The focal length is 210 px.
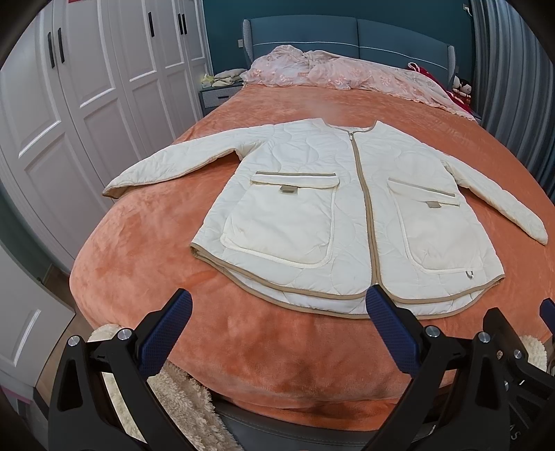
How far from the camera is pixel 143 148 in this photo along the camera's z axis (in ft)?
3.626

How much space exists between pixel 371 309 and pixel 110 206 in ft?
4.207

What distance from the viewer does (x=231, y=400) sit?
215mm

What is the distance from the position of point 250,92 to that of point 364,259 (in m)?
1.227

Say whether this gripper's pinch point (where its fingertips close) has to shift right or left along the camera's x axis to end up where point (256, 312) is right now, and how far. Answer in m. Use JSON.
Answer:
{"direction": "left", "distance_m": 0.025}

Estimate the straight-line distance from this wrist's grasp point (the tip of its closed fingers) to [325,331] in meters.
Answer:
0.138

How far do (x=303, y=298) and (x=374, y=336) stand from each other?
10.0cm

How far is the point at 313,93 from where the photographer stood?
1024mm

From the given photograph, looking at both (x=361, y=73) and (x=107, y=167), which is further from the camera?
(x=361, y=73)

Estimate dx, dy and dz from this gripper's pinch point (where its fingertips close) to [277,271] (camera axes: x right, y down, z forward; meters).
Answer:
(0.000, 0.022, 0.132)

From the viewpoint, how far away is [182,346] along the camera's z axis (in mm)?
212

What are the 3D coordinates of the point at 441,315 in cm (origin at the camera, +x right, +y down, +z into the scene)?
(21.5, 11.8, 20.3)

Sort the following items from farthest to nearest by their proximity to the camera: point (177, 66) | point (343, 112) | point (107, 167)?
point (177, 66) → point (107, 167) → point (343, 112)

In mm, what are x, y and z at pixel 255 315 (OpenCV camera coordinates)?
(-27, 107, 240)

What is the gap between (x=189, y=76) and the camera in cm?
140.6

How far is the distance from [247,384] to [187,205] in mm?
329

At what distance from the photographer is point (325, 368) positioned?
0.193 meters

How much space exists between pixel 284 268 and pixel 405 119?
87.3 centimetres

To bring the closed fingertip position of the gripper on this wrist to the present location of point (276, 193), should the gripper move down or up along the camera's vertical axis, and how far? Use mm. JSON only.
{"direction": "up", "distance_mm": 91}

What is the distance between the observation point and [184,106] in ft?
4.796

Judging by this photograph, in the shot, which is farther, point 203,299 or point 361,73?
point 361,73

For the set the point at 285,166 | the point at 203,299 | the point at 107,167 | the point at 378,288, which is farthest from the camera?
the point at 107,167

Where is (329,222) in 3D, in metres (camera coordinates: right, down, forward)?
(0.076, -0.004, 0.312)

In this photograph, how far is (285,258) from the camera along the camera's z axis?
10.77 inches

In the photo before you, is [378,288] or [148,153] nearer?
[378,288]

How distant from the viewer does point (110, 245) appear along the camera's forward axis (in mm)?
321

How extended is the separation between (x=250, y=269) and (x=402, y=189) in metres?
0.315
